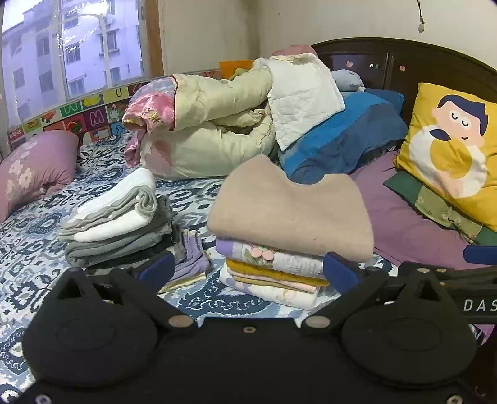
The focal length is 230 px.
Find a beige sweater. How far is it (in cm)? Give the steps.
Pixel: (259, 206)
Edge pixels: (219, 191), (370, 222)
Span in pixels = sqrt((370 - 219)^2 + (222 - 191)^2) = 154 px
Actual span ≈ 22.5 cm
Distance from the camera = focal length * actual span / span in pixels = 230 * 22.5 / 154 = 33.6 cm
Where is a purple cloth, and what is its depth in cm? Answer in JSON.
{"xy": [404, 236], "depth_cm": 46.7}
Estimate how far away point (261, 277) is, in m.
0.391
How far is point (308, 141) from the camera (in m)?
0.740
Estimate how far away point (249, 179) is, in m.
0.381
